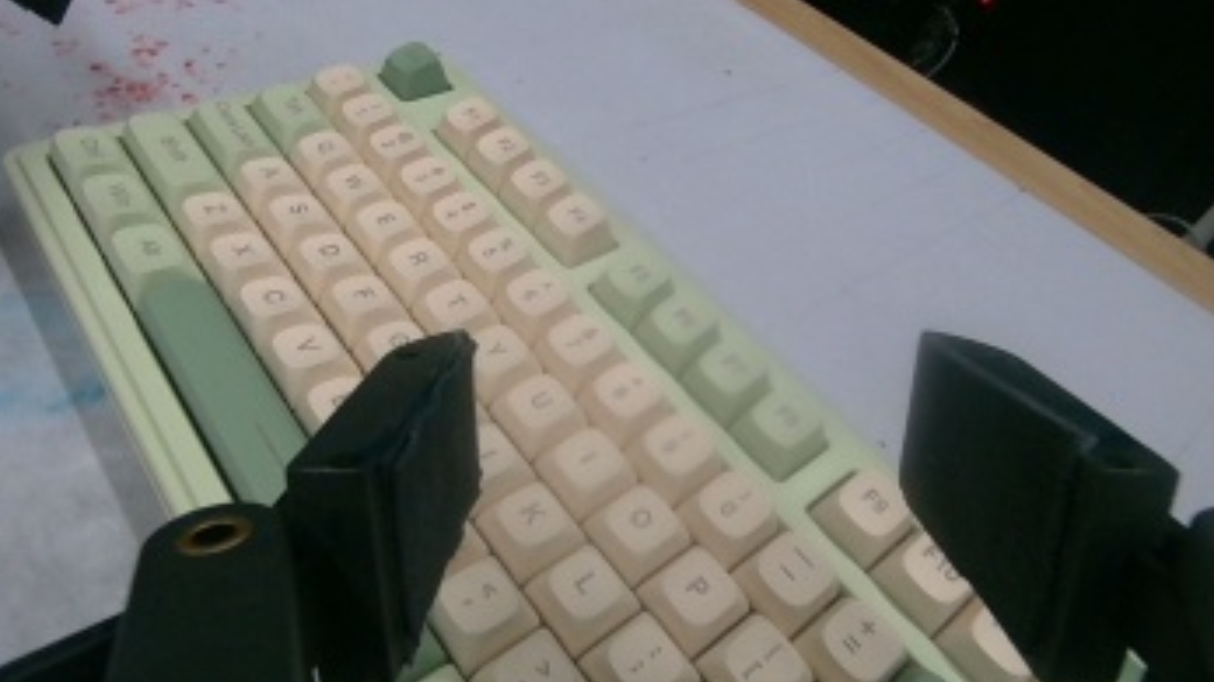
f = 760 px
Give the depth of the letter key near <593, 470> relative to the camera.
[1] 0.057 m [2] 0.033 m [3] 0.099 m [4] 0.171 m
4
Before the grasp: does the letter key near <593, 470> fit within a 0.03 m grip aperture?
[1] No [2] Yes
2
